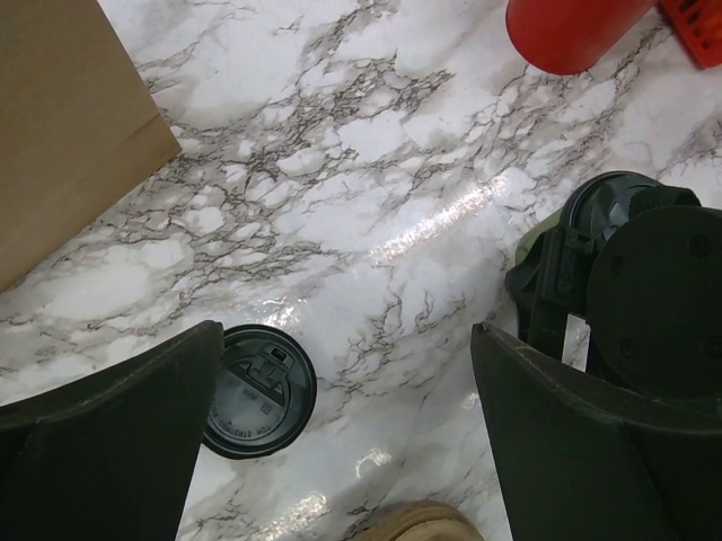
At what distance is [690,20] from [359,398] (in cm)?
47.7

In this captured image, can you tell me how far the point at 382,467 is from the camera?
13.58 inches

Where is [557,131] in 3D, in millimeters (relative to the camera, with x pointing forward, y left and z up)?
(413, -182, 136)

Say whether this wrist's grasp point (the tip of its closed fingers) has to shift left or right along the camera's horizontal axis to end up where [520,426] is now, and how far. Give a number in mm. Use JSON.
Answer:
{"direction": "right", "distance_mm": 44}

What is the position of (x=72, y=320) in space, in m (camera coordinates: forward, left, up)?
(0.333, 0.222, -0.034)

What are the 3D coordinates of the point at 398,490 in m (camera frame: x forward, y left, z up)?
(0.344, -0.027, -0.168)

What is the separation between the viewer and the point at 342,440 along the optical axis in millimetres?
344

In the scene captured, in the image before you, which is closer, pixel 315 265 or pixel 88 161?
pixel 88 161

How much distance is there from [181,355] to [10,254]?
10.38 inches

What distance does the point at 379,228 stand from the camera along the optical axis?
376 mm

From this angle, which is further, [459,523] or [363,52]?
[363,52]

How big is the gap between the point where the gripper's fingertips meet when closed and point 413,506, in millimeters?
206

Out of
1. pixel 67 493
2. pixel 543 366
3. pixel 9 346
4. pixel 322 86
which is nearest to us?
pixel 67 493

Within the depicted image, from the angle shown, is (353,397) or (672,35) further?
(672,35)

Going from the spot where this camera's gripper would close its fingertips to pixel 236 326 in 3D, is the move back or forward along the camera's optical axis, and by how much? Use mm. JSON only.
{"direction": "forward", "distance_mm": 170}

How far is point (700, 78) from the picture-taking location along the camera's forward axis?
0.443 m

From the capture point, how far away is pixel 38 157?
0.813 feet

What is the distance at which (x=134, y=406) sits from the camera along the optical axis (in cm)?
9.3

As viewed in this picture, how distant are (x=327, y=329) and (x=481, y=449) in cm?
15.8

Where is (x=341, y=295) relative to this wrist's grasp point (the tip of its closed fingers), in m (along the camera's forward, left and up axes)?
(0.213, 0.012, 0.002)

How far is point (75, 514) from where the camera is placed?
7.5 centimetres

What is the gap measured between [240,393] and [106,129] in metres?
0.196

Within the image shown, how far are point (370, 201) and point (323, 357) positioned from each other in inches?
5.40

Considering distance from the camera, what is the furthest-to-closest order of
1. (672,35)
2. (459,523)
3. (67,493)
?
(672,35) → (459,523) → (67,493)

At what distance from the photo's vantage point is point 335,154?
0.381 m

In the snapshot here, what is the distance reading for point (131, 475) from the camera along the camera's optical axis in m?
0.092

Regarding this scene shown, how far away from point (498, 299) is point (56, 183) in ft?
1.100
